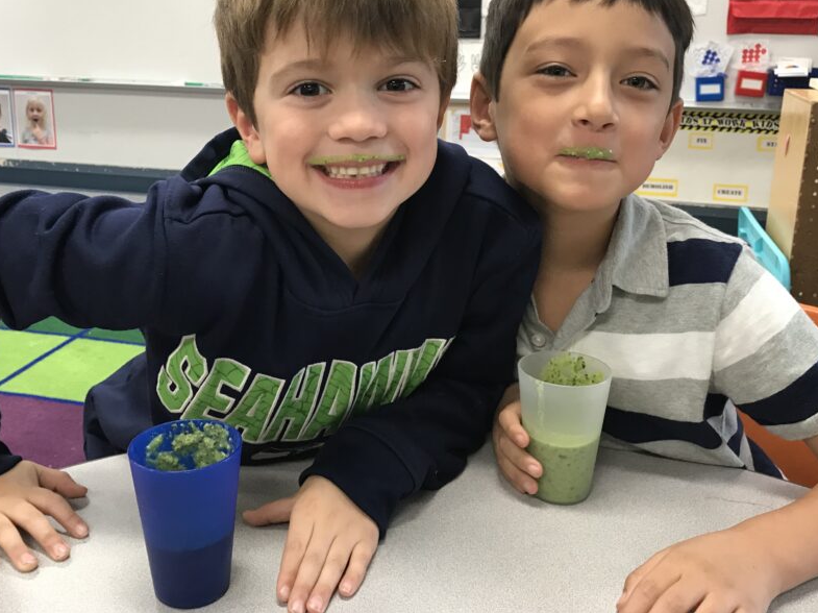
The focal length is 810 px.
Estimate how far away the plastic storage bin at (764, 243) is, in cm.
173.7
